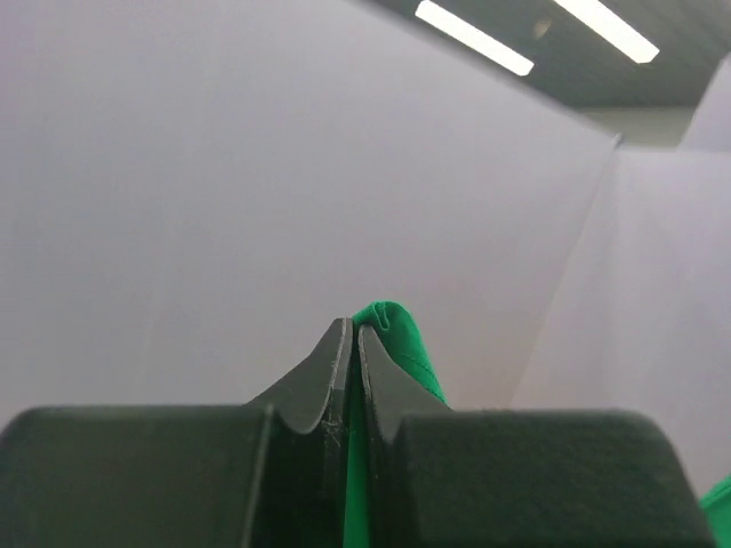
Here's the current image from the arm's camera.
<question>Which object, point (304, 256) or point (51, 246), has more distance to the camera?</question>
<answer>Point (304, 256).</answer>
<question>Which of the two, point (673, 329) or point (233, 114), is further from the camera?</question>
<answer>Point (673, 329).</answer>
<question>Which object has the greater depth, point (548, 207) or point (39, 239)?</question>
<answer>Point (548, 207).</answer>
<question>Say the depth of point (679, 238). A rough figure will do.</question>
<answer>Roughly 81 centimeters.</answer>
